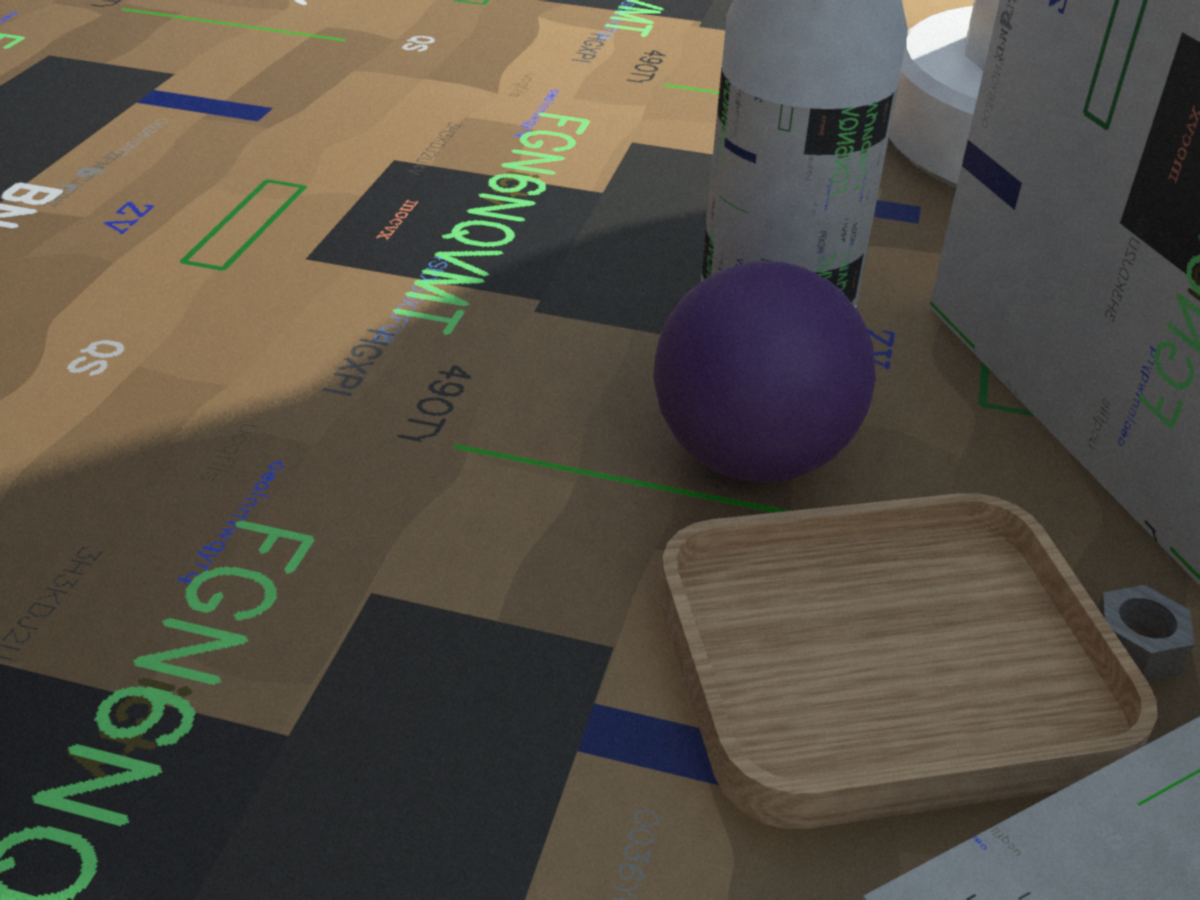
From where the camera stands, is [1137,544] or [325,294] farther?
[325,294]

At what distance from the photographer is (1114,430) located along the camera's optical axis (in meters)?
0.333

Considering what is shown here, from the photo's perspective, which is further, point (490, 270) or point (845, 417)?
point (490, 270)

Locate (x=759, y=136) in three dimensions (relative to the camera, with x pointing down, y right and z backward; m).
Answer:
(-0.083, 0.042, -0.337)

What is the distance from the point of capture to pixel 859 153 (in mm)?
339

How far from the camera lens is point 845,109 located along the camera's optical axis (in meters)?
0.328

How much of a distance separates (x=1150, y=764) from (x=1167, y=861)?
0.068 ft

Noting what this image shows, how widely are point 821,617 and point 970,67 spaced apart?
27.0 cm

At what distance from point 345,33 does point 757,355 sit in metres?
0.353

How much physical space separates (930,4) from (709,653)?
1.488ft

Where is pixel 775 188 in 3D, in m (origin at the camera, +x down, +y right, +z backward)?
(-0.071, 0.047, -0.343)

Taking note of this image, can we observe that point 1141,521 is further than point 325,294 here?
No

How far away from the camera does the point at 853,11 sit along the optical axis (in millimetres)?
316

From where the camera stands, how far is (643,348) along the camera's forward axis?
1.267 ft

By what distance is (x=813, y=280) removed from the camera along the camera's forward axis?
12.37 inches

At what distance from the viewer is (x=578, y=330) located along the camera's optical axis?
393 mm

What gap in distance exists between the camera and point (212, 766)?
0.861 ft
